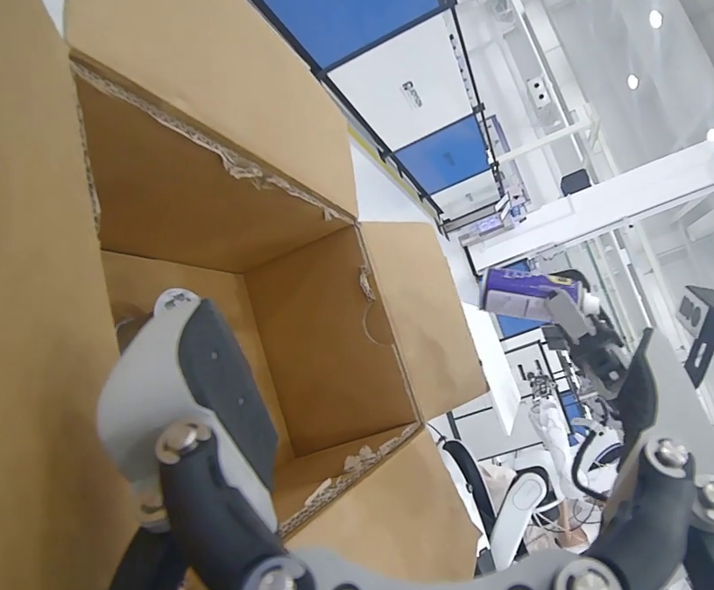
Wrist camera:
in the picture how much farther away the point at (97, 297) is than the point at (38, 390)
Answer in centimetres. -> ~4.0cm
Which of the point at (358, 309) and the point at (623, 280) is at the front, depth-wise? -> The point at (358, 309)
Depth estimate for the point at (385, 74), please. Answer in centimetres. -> ~315.8cm
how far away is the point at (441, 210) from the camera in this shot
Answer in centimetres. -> ~558.0cm
